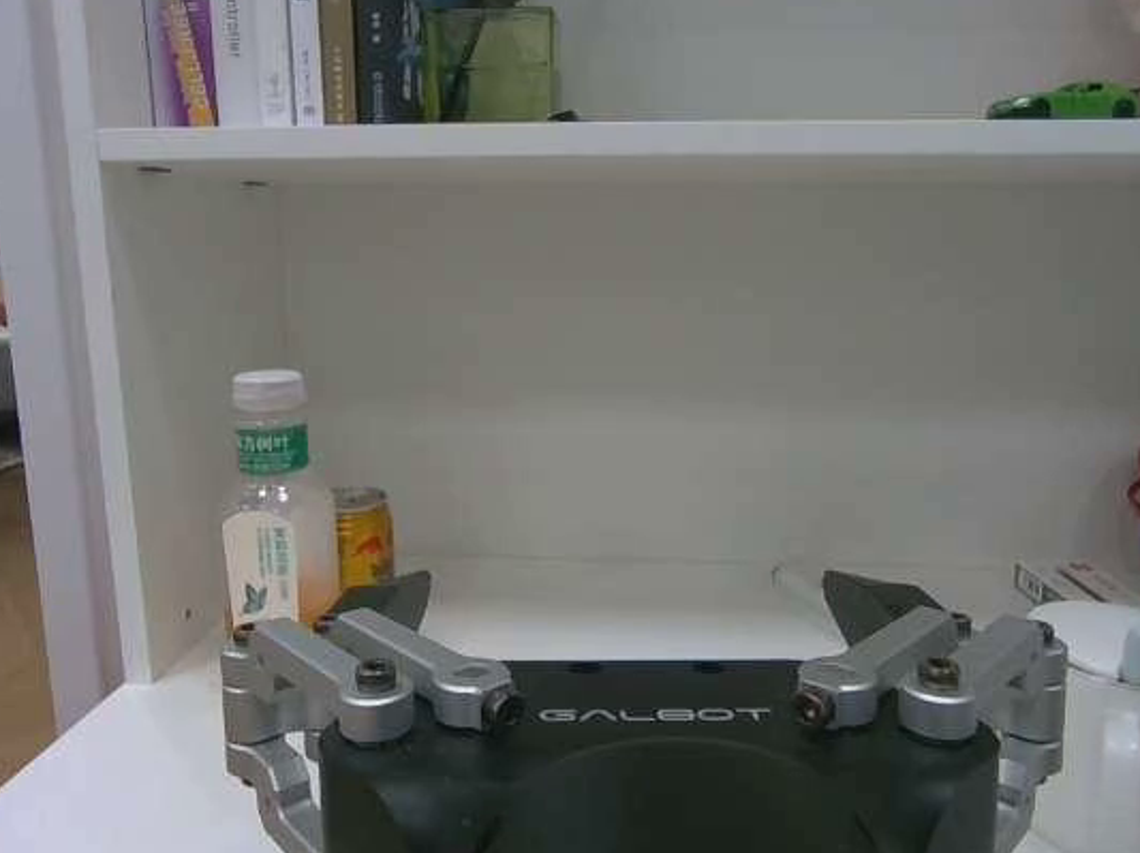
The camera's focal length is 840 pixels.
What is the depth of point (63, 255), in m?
0.745
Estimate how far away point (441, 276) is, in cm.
71.8
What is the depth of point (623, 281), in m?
0.708
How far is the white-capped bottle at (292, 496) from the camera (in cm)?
47.8
